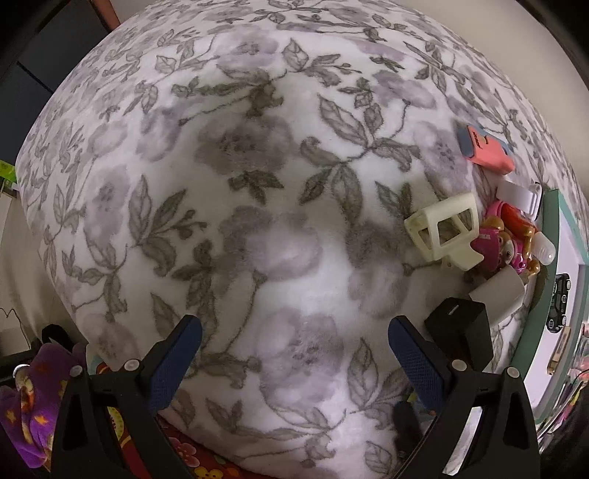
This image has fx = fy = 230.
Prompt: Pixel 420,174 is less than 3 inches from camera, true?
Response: No

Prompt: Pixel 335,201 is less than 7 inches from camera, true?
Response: Yes

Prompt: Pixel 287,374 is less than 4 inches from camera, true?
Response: No

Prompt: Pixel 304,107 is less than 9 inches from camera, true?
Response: Yes

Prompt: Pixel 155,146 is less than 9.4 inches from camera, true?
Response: Yes

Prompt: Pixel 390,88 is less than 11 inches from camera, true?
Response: Yes

